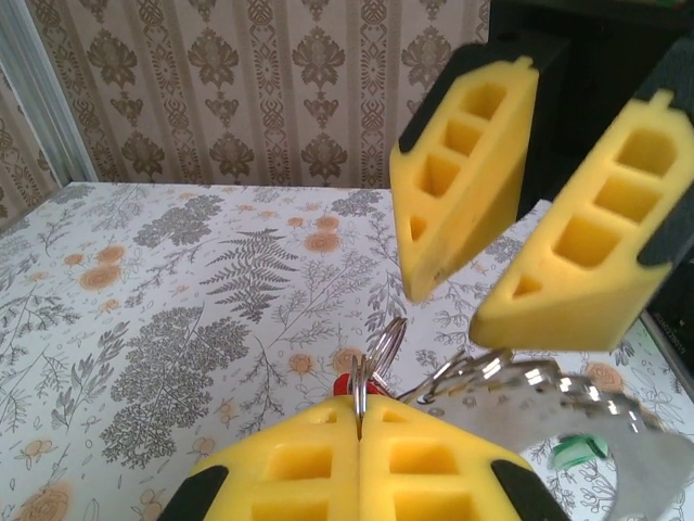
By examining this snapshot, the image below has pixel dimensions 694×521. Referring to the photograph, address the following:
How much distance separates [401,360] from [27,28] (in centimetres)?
63.4

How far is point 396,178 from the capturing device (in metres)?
0.113

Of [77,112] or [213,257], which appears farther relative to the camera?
[77,112]

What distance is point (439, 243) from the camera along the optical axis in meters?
0.107

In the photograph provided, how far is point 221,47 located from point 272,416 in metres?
0.472

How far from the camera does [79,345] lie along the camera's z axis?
0.367m

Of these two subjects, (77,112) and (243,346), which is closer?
(243,346)

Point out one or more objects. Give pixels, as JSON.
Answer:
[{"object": "keyring", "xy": [510, 377]}]

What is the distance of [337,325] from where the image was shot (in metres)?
0.382

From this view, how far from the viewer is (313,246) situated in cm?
48.1

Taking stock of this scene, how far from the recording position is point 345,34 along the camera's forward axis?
1.724 feet

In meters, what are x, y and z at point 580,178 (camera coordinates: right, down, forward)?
(0.050, -0.018, 0.091)

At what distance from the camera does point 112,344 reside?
36.7cm

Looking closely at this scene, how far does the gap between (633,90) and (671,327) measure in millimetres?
332

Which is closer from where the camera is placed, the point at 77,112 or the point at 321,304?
the point at 321,304

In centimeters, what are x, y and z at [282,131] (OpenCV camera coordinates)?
(-9.8, -18.6, 60.9)

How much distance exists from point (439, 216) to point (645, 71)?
6.6 cm

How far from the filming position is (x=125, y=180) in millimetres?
683
